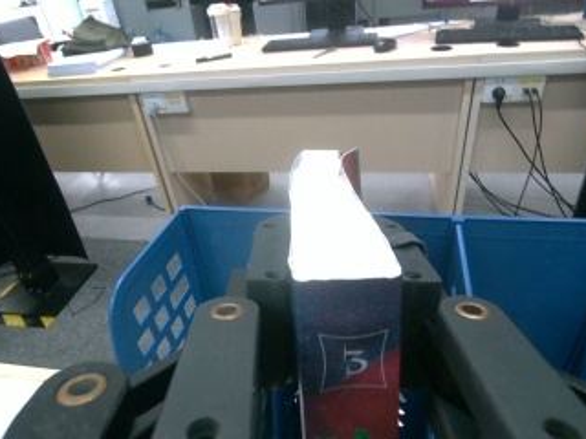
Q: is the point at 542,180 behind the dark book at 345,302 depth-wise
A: yes
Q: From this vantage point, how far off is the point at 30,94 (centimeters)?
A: 152.8cm
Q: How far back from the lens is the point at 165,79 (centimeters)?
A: 140.1cm
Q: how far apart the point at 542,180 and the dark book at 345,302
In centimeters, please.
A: 161.2cm
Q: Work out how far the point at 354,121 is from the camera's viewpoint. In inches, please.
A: 54.8in
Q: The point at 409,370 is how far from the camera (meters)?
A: 0.079m
